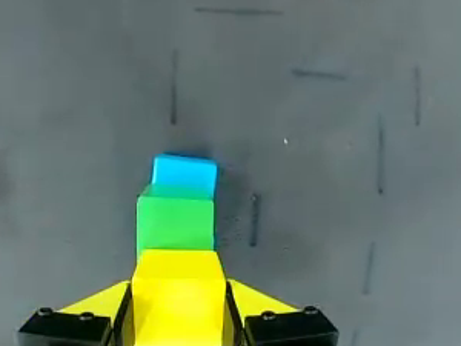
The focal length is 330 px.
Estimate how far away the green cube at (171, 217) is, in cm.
12.6
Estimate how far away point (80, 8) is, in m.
0.172
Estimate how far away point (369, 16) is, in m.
0.170
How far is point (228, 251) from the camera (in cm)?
18.5
